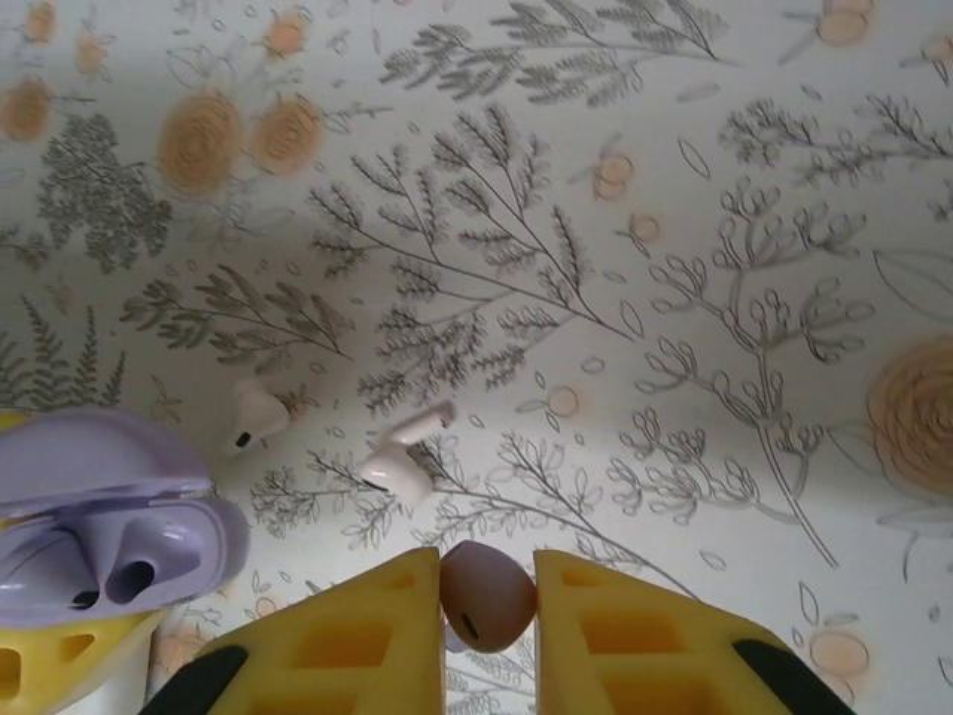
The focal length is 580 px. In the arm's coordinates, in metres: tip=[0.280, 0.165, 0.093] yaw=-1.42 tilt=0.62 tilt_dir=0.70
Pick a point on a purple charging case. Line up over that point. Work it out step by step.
Purple charging case: pixel (113, 542)
Where the gripper would land: (488, 578)
Error right in the picture ≈ -0.076 m
Error up in the picture ≈ 0.002 m
Picture right, in the arm's axes = (cos(yaw), sin(yaw)) = (cos(-1.42), sin(-1.42)) = (0.150, -0.989)
Picture up, in the arm's axes = (-sin(yaw), cos(yaw)) = (0.989, 0.150)
Move = error right × picture right + error up × picture up = -0.076 × (0.150, -0.989) + 0.002 × (0.989, 0.150) = (-0.009, 0.075) m
New position = tip + move = (0.280, 0.165) + (-0.009, 0.075) = (0.271, 0.240) m
Length of the move = √((-0.009)² + 0.075²) = 0.076 m
Already lined up (within 0.02 m)? 0.076 ≥ 0.02, so no
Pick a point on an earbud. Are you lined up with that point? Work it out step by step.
Earbud: pixel (262, 416)
Where the gripper would land: (488, 578)
Error right in the picture ≈ -0.104 m
Error up in the picture ≈ 0.025 m
Picture right, in the arm's axes = (cos(yaw), sin(yaw)) = (cos(-1.42), sin(-1.42)) = (0.150, -0.989)
Picture up, in the arm's axes = (-sin(yaw), cos(yaw)) = (0.989, 0.150)
Move = error right × picture right + error up × picture up = -0.104 × (0.150, -0.989) + 0.025 × (0.989, 0.150) = (0.009, 0.107) m
New position = tip + move = (0.280, 0.165) + (0.009, 0.107) = (0.289, 0.272) m
Length of the move = √(0.009² + 0.107²) = 0.107 m
Lined up (within 0.02 m)? 0.107 ≥ 0.02, so no
